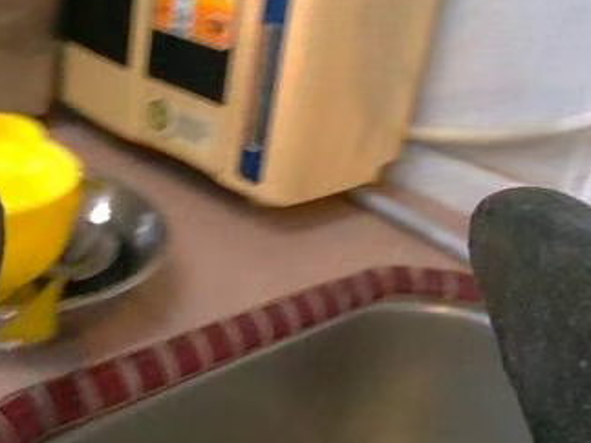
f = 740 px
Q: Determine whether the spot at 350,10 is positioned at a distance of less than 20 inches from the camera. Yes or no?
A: Yes
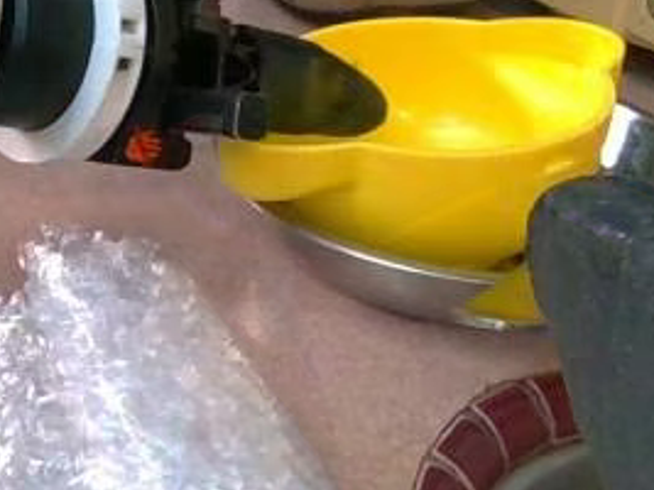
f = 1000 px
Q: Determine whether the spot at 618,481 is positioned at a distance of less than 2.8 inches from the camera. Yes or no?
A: No
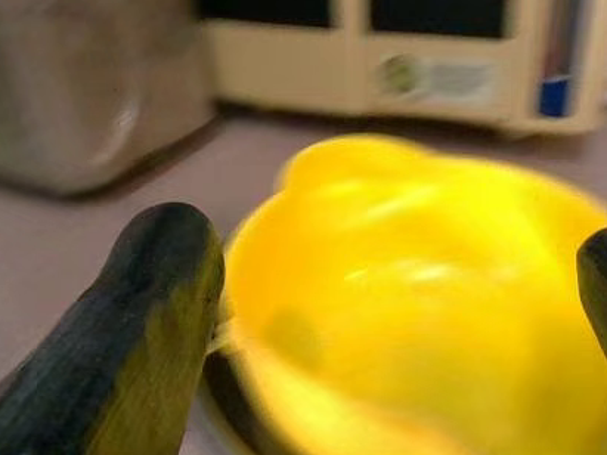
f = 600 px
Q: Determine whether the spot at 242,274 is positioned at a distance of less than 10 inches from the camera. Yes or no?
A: Yes
